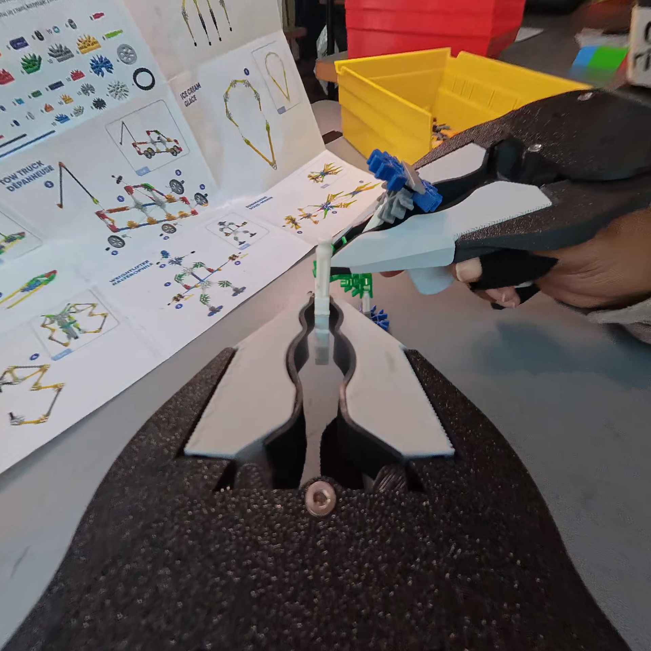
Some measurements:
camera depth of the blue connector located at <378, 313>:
247 millimeters
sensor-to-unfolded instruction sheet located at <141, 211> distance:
324 millimeters
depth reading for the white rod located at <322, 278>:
109 millimeters
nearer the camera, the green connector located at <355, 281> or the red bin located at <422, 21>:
The green connector
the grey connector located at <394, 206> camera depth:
120 millimeters
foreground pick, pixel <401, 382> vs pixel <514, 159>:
Pixel <401, 382>
